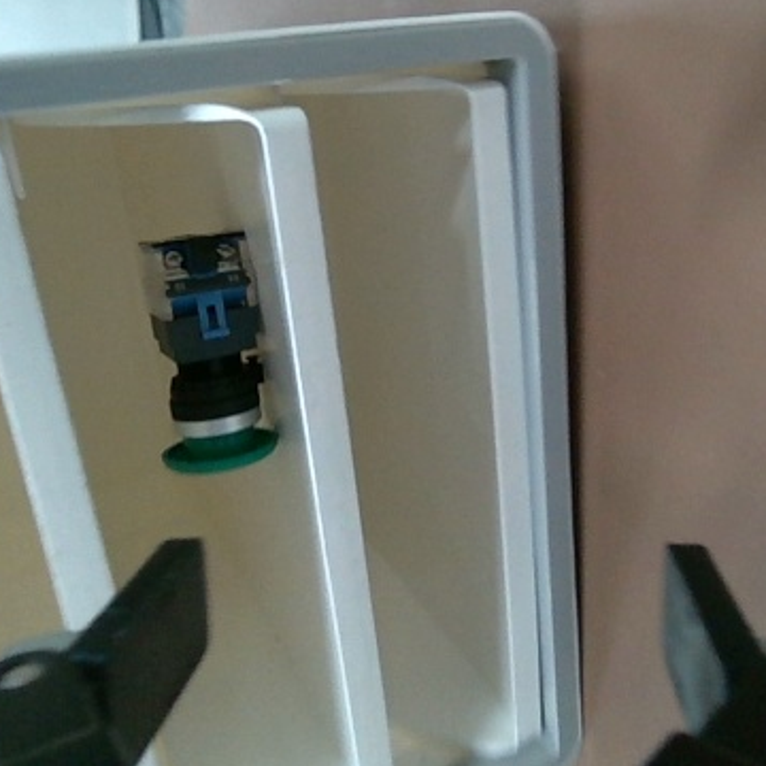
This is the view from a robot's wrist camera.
Query: how far left-right is the green-capped button at (213, 367) relative to the hand
[millimetres] Roughly is fine. If it isn't there, say 'unknown'.
Result: left by 82 millimetres
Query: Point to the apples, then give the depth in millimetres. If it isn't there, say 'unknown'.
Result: unknown
